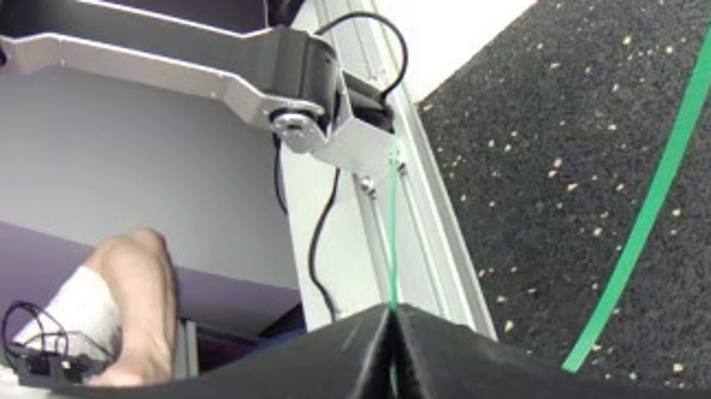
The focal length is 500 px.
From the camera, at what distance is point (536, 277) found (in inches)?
12.92

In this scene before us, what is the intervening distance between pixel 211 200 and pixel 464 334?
1.560 meters

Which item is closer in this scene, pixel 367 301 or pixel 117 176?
pixel 367 301

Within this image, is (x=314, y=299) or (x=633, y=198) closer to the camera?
(x=633, y=198)

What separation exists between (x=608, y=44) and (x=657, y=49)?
0.041 meters

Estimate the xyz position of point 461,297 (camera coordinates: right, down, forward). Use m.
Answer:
(0.075, 0.070, 0.347)

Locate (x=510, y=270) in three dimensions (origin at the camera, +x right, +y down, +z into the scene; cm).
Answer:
(11.1, 5.2, 34.7)

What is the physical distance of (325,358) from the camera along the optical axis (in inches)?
2.74

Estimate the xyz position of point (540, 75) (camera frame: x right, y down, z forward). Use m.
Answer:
(0.146, -0.098, 0.367)

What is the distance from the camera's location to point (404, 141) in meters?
0.437

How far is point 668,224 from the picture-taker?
0.262 m

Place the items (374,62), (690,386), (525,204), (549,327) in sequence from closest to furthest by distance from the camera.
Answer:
(690,386) < (549,327) < (525,204) < (374,62)

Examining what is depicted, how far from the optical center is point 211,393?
0.162ft

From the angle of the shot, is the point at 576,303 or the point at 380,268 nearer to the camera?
the point at 576,303

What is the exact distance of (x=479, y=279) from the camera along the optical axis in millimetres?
366

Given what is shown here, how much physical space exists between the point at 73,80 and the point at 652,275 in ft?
5.027

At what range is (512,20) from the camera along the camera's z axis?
402mm

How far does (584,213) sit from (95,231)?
51.38 inches

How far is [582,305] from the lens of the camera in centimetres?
29.6

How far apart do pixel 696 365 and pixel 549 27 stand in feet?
0.922

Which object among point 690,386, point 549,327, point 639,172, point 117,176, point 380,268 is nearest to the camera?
point 690,386

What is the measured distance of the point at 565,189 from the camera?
0.327 meters

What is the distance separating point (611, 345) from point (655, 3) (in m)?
0.244
